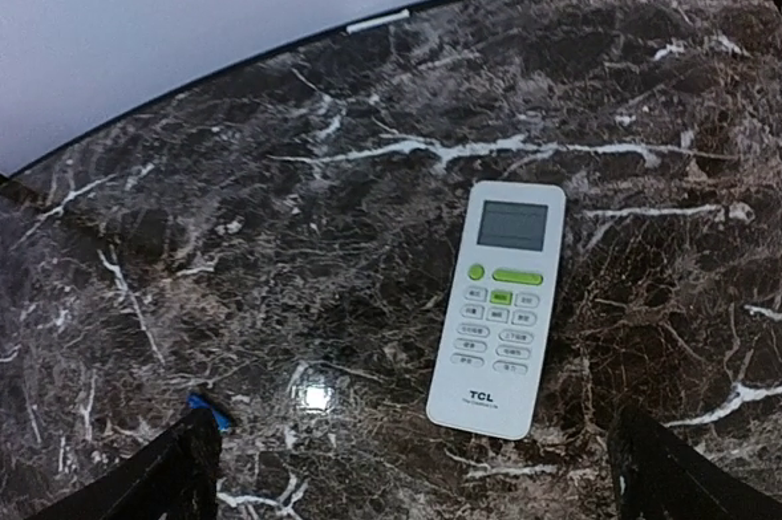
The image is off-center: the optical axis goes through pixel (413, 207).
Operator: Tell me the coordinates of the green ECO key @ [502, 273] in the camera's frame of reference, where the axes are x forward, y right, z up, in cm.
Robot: (23.8, 4.8, -3.5)
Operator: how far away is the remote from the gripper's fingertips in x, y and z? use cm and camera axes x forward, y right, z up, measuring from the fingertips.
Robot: (12.8, 3.8, -2.9)
